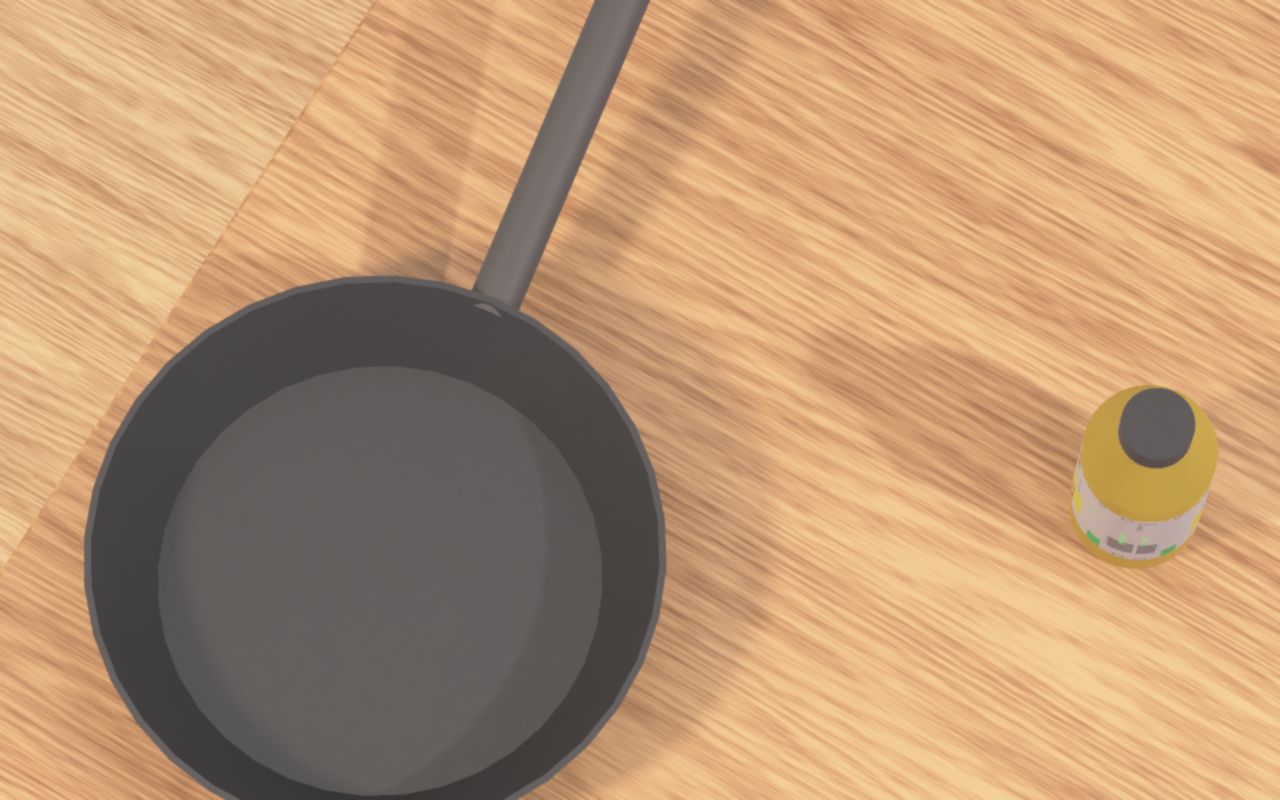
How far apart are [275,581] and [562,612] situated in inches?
4.75

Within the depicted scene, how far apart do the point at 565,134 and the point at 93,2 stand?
794 millimetres

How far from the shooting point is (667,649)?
2.326 metres

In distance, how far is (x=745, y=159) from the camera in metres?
2.388

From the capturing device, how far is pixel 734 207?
7.815ft

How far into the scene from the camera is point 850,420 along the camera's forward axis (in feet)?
7.723

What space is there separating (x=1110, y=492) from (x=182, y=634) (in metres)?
0.392

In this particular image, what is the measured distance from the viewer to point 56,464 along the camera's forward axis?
2.992 metres

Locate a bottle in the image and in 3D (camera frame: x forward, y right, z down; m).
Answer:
[1142,476], at (2.241, 0.202, 0.031)

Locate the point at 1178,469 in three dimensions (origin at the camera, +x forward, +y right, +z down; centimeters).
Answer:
(224.1, 21.6, 2.8)

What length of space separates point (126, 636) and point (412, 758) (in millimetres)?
128

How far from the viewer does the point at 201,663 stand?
232.1 centimetres

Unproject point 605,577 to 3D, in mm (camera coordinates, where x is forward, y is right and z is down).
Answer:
(2328, -14, 74)

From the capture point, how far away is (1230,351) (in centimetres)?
236.2

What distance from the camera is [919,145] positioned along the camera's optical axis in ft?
7.840

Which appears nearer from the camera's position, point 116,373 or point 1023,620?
point 1023,620

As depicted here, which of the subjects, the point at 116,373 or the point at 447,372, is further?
the point at 116,373

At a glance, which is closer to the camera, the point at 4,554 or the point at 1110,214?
the point at 1110,214
